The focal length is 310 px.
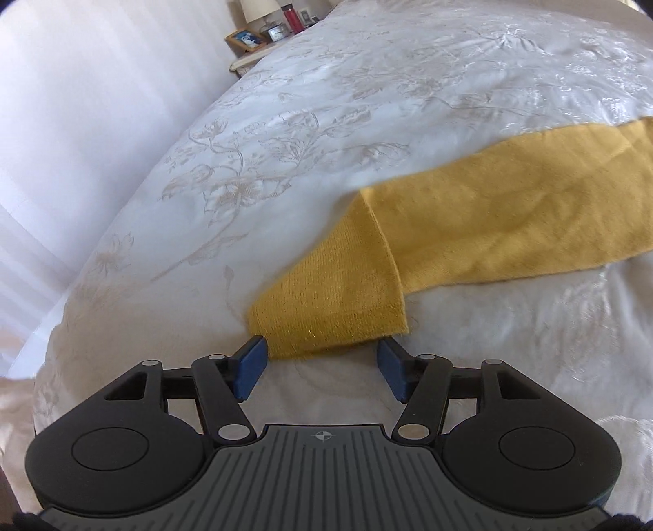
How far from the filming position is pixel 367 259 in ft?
0.56

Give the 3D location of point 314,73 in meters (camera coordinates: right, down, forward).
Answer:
(-0.013, -0.341, 0.440)

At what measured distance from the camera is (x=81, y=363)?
6.67 inches

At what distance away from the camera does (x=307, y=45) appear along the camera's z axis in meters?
0.53

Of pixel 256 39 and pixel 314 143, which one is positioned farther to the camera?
pixel 256 39

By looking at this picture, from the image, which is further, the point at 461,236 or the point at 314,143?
the point at 314,143

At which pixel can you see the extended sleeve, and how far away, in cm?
(330,302), 15.9 cm

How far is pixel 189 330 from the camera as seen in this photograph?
17.2 cm

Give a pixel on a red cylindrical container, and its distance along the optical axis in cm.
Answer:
(291,18), 108.6 cm

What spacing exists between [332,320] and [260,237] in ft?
0.30

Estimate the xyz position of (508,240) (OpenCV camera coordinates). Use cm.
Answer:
(10.8, -1.9, 15.2)

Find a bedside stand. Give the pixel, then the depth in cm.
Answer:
(249, 61), 122.3 cm

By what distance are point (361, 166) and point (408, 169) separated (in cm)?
3.9

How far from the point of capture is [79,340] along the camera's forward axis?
0.605 feet

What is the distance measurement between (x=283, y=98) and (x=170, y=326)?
13.71 inches

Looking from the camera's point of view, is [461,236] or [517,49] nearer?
[461,236]

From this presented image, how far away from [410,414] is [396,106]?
0.31 meters

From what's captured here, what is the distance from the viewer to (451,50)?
13.59 inches

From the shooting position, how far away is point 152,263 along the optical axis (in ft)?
0.74

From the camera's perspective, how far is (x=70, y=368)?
0.557 feet
